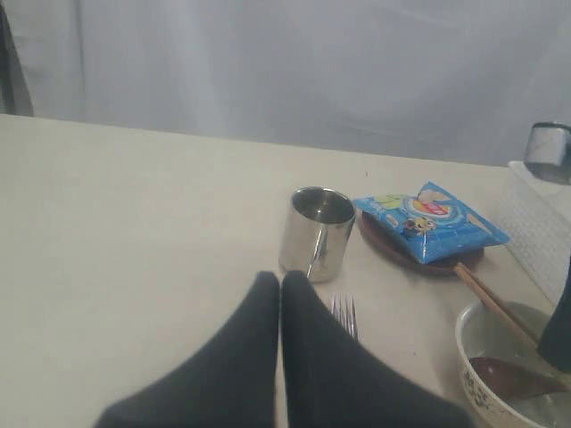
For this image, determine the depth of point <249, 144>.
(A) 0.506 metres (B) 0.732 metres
B
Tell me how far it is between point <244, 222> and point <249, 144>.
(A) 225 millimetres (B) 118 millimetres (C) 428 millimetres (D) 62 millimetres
A
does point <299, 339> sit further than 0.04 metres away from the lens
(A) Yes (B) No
A
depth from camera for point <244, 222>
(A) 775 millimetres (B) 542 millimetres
B
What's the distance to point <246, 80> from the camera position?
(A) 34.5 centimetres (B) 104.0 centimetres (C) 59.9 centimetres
B
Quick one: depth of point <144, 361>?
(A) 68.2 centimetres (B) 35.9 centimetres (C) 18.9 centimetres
B
